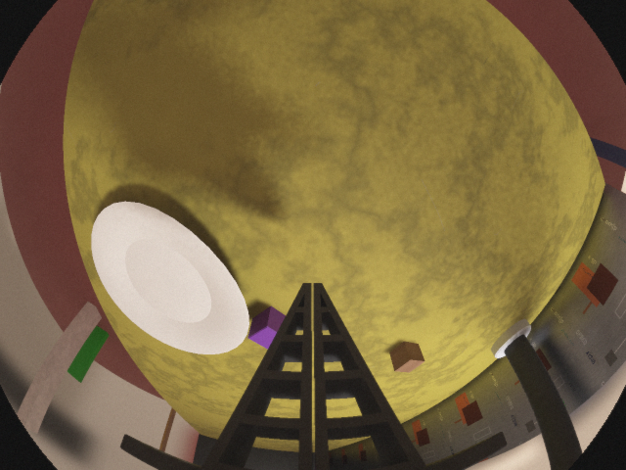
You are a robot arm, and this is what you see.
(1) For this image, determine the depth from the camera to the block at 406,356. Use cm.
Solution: Maybe 19.7 cm.
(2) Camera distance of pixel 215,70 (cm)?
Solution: Its depth is about 9.5 cm.
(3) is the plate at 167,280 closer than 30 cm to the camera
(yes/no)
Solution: Yes
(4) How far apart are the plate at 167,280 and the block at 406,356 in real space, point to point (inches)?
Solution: I'd say 10.1 in.
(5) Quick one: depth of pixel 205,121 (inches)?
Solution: Roughly 4.4 in.
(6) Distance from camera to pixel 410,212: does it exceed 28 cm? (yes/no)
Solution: No
